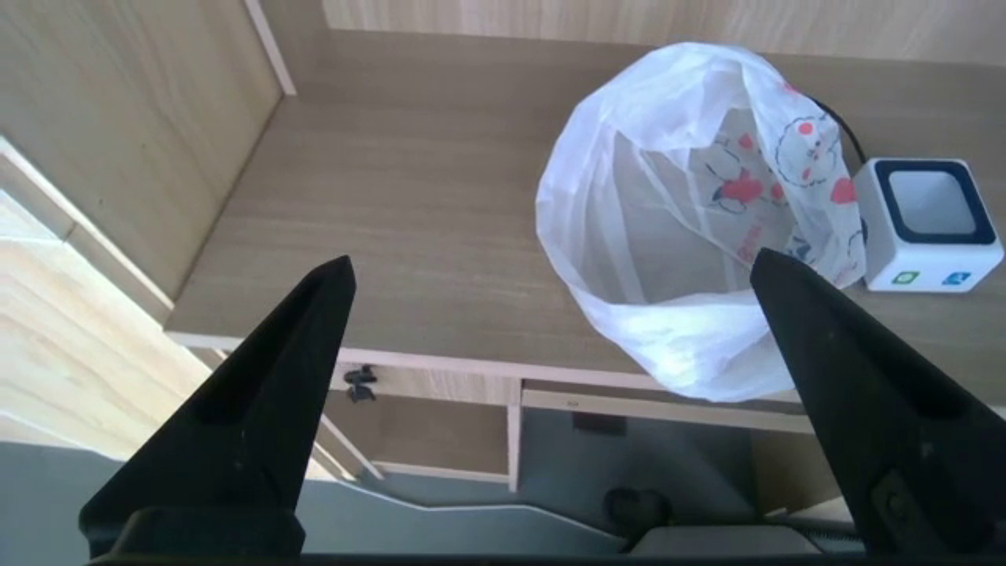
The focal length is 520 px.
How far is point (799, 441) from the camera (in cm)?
90.8
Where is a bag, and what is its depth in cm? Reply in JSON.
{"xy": [690, 205], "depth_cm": 52.5}
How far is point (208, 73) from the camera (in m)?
0.480
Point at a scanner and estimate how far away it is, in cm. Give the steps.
Position in the image: (931, 225)
Opposite edges: (930, 159), (930, 291)
Span in the image = 291 − 159 = 132 px
True span ≈ 12.3 cm
Depth = focal length × true span ÷ span in the image = 520 × 12.3 ÷ 132 = 48.5 cm
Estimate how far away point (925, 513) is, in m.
0.076
